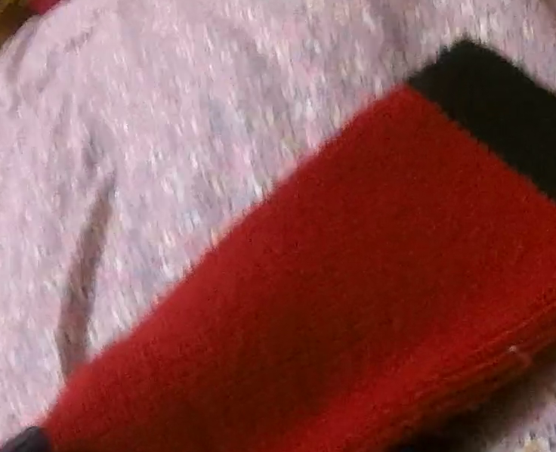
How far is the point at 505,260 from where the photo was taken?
140mm

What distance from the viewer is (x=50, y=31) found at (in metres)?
0.519

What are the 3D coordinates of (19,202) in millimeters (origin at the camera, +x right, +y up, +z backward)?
(-160, 18, -325)

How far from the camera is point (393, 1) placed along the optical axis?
0.724ft

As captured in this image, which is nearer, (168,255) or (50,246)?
(168,255)

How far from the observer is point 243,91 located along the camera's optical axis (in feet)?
0.768

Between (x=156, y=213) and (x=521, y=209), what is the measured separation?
0.141 metres

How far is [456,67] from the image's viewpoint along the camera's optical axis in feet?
0.588

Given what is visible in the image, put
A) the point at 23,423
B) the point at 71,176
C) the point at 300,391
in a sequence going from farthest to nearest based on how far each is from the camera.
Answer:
the point at 71,176
the point at 23,423
the point at 300,391

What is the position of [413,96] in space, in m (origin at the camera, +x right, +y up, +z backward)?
(0.045, 0.043, -0.179)

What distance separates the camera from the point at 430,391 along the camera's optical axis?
12.7 cm

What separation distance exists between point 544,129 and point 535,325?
0.061m

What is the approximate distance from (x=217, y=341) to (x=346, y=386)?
0.037 metres

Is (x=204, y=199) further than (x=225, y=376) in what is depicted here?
Yes

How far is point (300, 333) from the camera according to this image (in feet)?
0.482

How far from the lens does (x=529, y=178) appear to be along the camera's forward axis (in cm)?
14.8

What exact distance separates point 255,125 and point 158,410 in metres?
0.119

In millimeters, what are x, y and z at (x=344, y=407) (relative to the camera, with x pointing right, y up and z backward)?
(17, -45, -135)

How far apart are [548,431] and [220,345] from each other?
3.52 inches

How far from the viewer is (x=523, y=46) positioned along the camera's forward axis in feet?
0.586

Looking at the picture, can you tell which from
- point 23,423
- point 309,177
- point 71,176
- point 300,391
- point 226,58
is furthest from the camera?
point 71,176

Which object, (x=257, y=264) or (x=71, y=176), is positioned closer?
(x=257, y=264)
